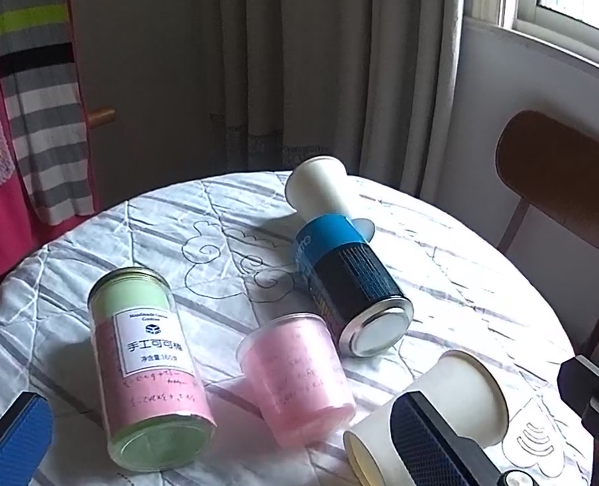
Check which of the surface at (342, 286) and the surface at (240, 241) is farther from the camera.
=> the surface at (240, 241)
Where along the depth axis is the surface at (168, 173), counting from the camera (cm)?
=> 156.3 centimetres
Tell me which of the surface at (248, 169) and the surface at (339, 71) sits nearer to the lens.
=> the surface at (339, 71)
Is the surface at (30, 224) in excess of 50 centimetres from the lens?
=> yes
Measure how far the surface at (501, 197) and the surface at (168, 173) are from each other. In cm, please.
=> 122.1 centimetres
